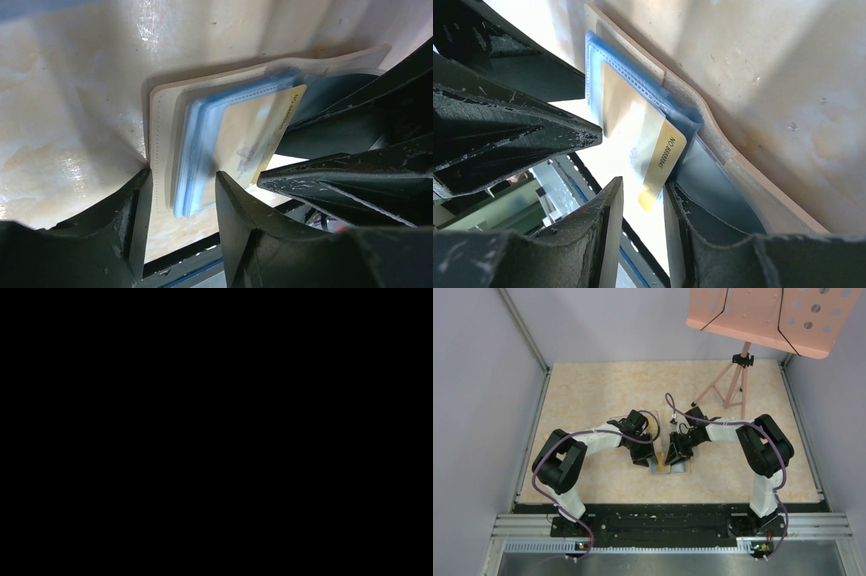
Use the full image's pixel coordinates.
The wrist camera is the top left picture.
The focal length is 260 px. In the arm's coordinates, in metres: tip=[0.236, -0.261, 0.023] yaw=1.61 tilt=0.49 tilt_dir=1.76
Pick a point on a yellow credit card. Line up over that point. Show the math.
Yellow credit card: at (250, 129)
Spot straight below the gripper: (182, 177)
Error right in the image ~ 0.039 m
Error up in the image ~ 0.024 m
Image right, in the arm's axes = (cos(yaw), sin(yaw)) = (cos(1.61), sin(1.61)) = (-0.039, 0.999)
Image up, in the arm's axes = (-sin(yaw), cos(yaw)) = (-0.999, -0.039)
Move = error right * image right + error up * image up = 0.039 * (-0.039, 0.999) + 0.024 * (-0.999, -0.039) = (-0.025, 0.038) m
New position = tip + move = (0.236, -0.261) + (-0.025, 0.038) = (0.211, -0.223) m
Distance to move = sqrt((-0.025)**2 + 0.038**2) = 0.045 m
Already lined up (within 0.02 m)? 0.045 >= 0.02, so no
